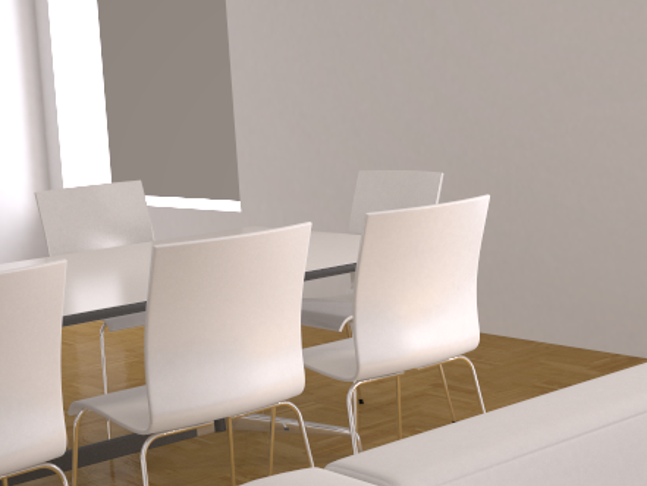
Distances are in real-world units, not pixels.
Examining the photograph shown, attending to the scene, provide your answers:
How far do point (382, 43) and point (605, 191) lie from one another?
5.30 ft

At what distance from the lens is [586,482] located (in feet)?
5.22

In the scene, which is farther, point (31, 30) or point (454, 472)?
point (31, 30)

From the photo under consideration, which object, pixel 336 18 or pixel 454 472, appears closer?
pixel 454 472

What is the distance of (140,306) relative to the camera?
3.58m

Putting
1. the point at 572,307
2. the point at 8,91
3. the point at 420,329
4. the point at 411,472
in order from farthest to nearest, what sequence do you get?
1. the point at 8,91
2. the point at 572,307
3. the point at 420,329
4. the point at 411,472

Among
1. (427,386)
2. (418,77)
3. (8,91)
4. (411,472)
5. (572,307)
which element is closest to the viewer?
(411,472)

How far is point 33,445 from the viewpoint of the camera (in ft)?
9.88

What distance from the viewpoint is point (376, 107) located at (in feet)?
22.4

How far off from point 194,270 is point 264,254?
0.20 m

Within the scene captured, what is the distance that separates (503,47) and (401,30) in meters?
0.73

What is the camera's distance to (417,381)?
18.1 ft

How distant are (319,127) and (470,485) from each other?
5.82 metres

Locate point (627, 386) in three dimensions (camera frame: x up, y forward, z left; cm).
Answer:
(-19, 175, -41)

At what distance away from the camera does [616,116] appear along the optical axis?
5.57m

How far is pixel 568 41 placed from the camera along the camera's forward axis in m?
5.73

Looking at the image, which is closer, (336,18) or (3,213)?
(336,18)

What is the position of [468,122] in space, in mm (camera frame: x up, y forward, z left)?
(586, 6292, -708)

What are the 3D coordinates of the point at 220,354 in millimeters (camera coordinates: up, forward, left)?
(-280, 3308, 258)

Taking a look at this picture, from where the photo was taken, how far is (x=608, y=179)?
566 centimetres

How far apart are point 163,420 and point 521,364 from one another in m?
2.74

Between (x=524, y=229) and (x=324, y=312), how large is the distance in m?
1.79

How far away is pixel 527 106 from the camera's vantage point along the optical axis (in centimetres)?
597
